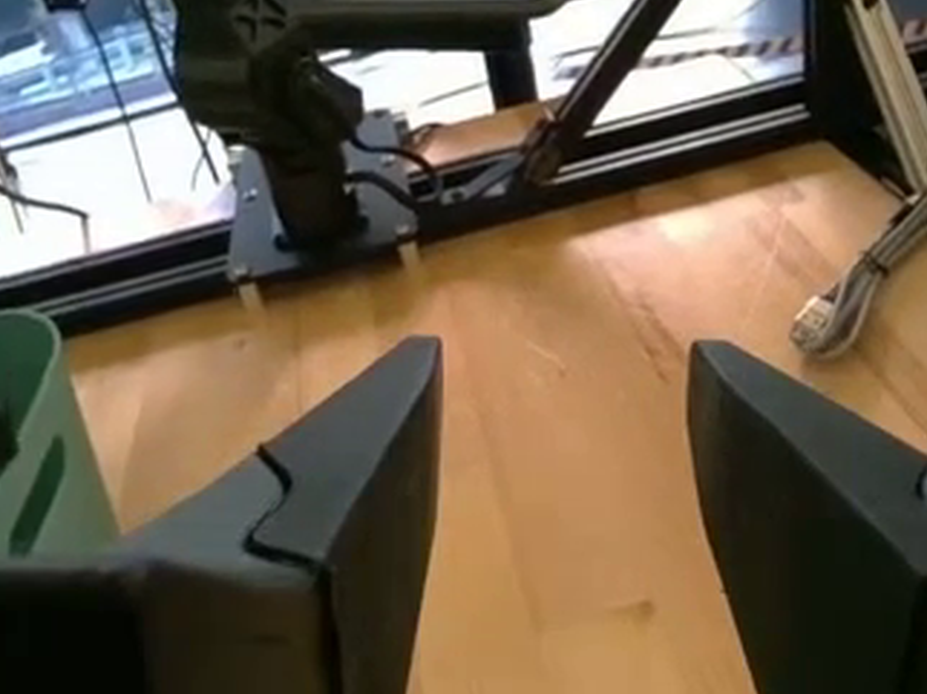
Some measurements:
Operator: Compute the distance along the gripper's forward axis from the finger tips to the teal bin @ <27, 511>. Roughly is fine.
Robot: 19 cm
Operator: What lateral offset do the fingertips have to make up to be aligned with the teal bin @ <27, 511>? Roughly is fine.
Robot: 18 cm left
